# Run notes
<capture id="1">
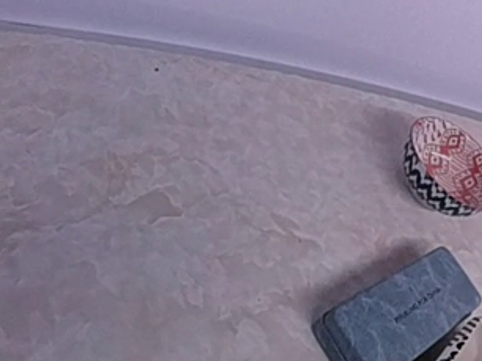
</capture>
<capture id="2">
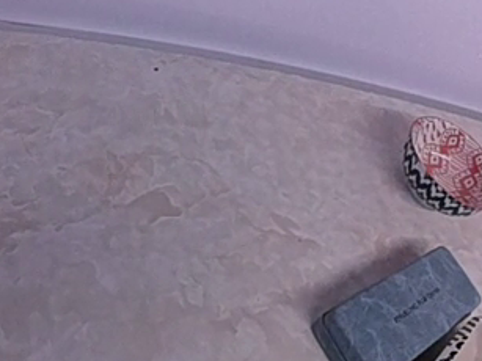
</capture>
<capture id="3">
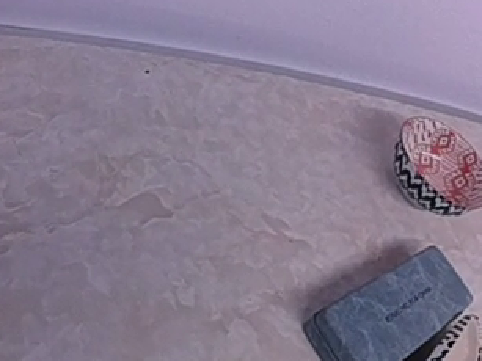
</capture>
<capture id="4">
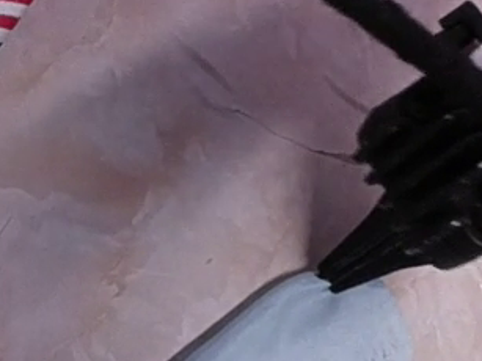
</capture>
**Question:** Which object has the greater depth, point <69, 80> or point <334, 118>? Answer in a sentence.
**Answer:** The farther one is point <334, 118>.

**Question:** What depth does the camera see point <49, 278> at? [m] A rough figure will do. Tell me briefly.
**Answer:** Around 0.17 m.

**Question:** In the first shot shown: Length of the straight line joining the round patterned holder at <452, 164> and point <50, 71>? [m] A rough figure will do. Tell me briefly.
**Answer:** Straight line: 0.43 m.

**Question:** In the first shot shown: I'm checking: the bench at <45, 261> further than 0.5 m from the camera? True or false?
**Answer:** False

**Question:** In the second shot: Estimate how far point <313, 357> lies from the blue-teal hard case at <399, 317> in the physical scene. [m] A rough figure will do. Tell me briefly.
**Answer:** About 0.07 m, straight-line.

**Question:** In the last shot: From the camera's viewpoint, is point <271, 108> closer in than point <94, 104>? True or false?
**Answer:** False

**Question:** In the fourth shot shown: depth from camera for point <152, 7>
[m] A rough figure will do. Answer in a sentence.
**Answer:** Its depth is about 0.22 m.

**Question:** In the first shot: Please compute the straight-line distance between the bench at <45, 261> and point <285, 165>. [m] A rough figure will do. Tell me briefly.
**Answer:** Estimated: 0.24 m.

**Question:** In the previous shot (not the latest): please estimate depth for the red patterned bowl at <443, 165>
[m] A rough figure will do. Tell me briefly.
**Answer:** Roughly 0.59 m.

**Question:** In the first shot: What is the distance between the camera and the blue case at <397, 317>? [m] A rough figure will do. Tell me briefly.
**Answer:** Maybe 0.41 m.

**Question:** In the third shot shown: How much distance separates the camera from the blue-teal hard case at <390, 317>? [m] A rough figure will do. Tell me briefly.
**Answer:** 0.41 m, roughly.

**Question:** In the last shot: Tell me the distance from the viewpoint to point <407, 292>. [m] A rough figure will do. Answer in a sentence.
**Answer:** Point <407, 292> sits about 0.23 m away.

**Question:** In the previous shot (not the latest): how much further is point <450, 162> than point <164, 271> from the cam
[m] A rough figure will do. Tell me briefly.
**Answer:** 0.19 m, approximately.

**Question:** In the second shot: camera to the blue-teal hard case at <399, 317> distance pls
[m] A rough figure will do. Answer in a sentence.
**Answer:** Its depth is about 0.41 m.

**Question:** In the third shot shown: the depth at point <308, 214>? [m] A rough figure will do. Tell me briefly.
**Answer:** Approximately 0.49 m.

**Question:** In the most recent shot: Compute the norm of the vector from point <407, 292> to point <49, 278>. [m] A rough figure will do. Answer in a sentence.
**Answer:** It's about 0.15 m.

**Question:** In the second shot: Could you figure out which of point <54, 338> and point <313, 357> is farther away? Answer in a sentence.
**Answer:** It would be point <313, 357>.

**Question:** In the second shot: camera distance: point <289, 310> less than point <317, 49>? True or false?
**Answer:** True

